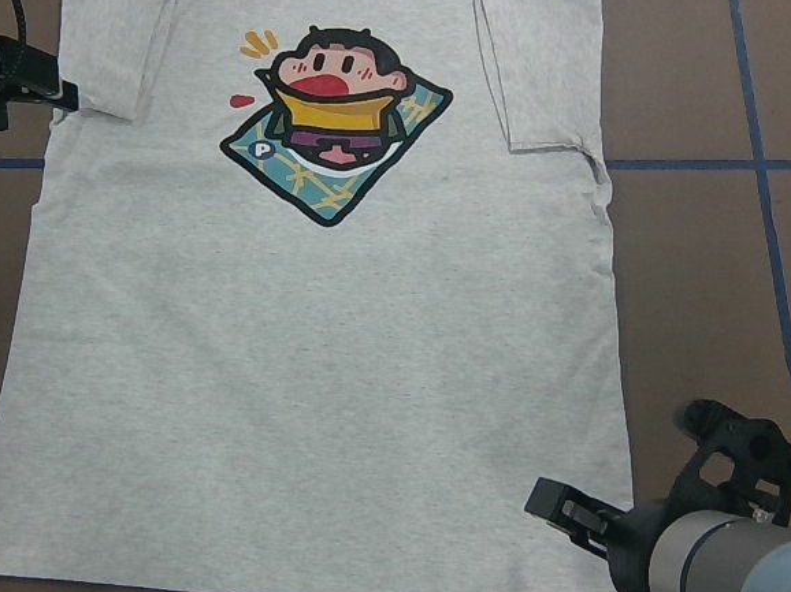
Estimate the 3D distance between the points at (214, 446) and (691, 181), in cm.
50.1
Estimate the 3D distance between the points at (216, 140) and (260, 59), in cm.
9.8
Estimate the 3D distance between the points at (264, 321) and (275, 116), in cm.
20.5
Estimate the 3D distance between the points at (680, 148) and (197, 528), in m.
0.56
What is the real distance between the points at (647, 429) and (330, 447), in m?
0.27
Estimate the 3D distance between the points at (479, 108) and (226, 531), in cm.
45.4
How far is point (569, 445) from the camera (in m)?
0.81
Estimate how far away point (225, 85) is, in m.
0.93
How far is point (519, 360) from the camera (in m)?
0.83
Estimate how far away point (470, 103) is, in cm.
92.4
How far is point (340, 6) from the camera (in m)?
0.96
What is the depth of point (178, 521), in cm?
77.7
